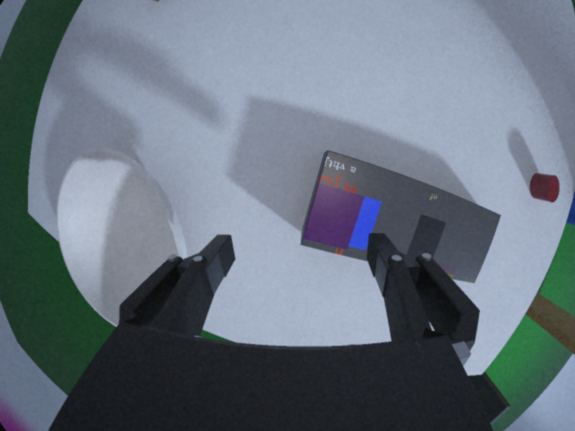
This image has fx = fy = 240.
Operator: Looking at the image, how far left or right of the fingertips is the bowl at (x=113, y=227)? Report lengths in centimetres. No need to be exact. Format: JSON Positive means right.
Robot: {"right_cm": -20}
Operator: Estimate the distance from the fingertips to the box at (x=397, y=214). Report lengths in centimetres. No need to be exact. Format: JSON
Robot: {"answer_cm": 7}
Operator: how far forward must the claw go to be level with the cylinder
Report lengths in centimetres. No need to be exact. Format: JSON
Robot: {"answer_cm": 5}
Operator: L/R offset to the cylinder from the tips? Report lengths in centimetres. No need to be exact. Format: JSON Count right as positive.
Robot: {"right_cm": 26}
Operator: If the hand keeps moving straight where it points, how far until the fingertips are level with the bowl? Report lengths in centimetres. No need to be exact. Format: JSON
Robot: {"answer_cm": 4}
